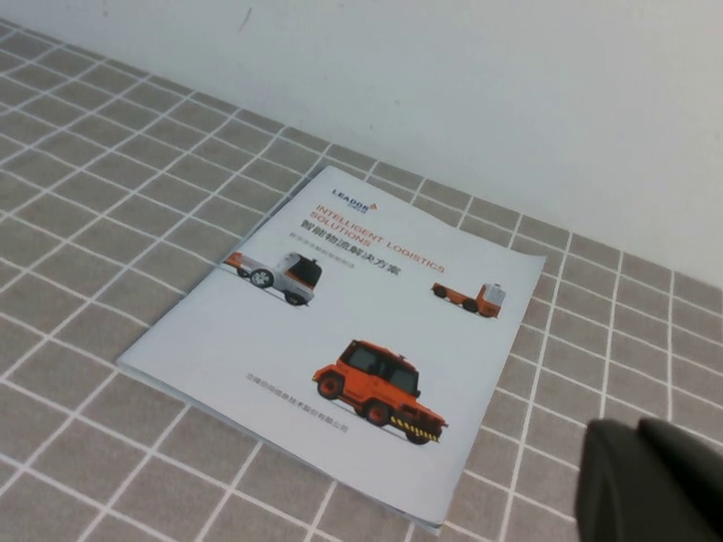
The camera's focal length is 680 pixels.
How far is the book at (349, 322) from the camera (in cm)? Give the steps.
Actual size ≈ 21.8 cm
Opposite edges: (225, 258), (491, 396)
Size in pixels = √((491 − 225)² + (396 − 258)²) = 300 px
Distance from the camera = focal length × actual size / size in pixels = 680 × 21.8 / 300 = 49.4 cm
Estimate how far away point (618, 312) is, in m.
0.58
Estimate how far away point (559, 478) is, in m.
0.44
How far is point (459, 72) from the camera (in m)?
0.60
